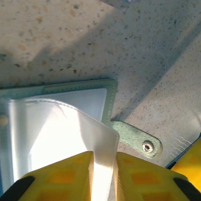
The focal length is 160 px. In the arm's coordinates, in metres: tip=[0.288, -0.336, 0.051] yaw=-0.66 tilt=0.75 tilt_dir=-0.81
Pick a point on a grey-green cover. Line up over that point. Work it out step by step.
Grey-green cover: pixel (112, 99)
Going straight down, the gripper lands at: (103, 160)
Error right in the picture ≈ 0.041 m
Error up in the picture ≈ 0.008 m
Picture right, in the arm's axes = (cos(yaw), sin(yaw)) = (cos(-0.66), sin(-0.66)) = (0.790, -0.613)
Picture up, in the arm's axes = (-sin(yaw), cos(yaw)) = (0.613, 0.790)
Move = error right * picture right + error up * picture up = 0.041 * (0.790, -0.613) + 0.008 * (0.613, 0.790) = (0.037, -0.019) m
Goal = tip + move = (0.288, -0.336) + (0.037, -0.019) = (0.325, -0.355) m
Length of the move = sqrt(0.037^2 + (-0.019)^2) = 0.042 m
Lined up before the move (within 0.02 m)? 0.042 >= 0.02, so no
